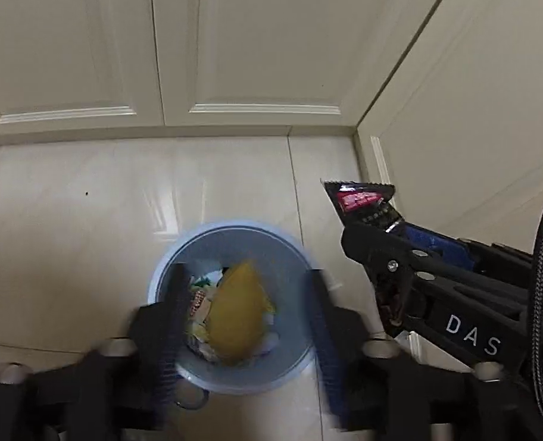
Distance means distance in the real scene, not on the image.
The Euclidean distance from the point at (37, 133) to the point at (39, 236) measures 238mm.
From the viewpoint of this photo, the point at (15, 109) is 630mm away.
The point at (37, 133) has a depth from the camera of 749mm.
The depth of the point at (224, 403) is 712mm.
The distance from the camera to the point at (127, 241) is 777mm.
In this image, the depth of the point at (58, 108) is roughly 665mm.
